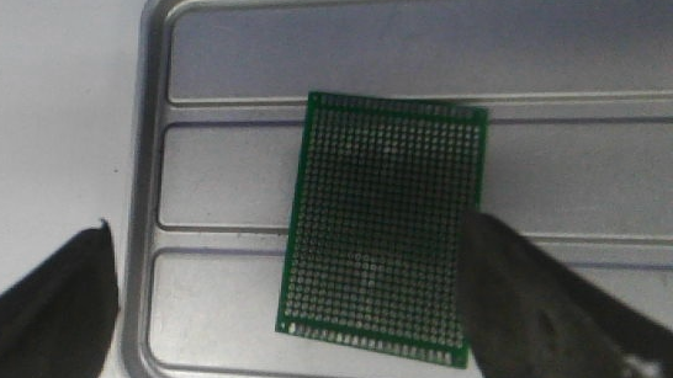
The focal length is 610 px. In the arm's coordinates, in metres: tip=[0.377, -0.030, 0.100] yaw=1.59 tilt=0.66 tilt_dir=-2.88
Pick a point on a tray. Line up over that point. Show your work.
Tray: at (551, 40)
Where the gripper would land: (339, 270)
Error right in the image ≈ 0.075 m
Error up in the image ≈ 0.074 m
Image right, in the arm's axes = (cos(yaw), sin(yaw)) = (cos(1.59), sin(1.59)) = (-0.019, 1.000)
Image up, in the arm's axes = (-sin(yaw), cos(yaw)) = (-1.000, -0.019)
Move = error right × image right + error up × image up = 0.075 × (-0.019, 1.000) + 0.074 × (-1.000, -0.019) = (-0.075, 0.074) m
New position = tip + move = (0.377, -0.030) + (-0.075, 0.074) = (0.302, 0.044) m
Distance to move = √((-0.075)² + 0.074²) = 0.105 m
Lined up already (within 0.02 m)? 0.105 ≥ 0.02, so no
